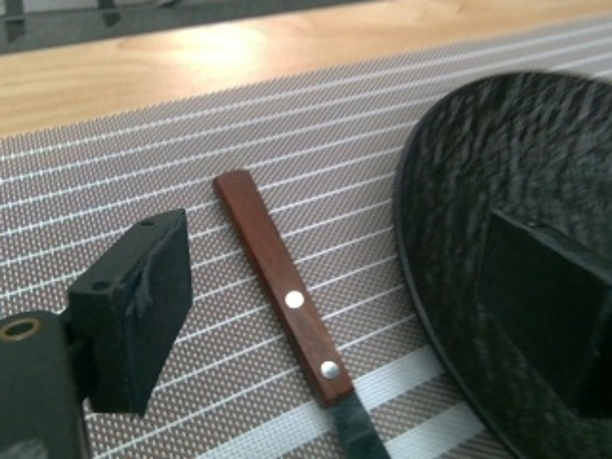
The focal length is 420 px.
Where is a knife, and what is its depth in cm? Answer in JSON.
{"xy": [316, 352], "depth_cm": 14.2}
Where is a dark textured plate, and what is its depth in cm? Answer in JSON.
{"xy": [555, 148], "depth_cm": 20.0}
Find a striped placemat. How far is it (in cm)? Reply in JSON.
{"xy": [310, 129], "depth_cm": 20.5}
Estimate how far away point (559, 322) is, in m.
0.079
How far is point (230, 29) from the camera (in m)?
0.262
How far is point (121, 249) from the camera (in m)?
0.082
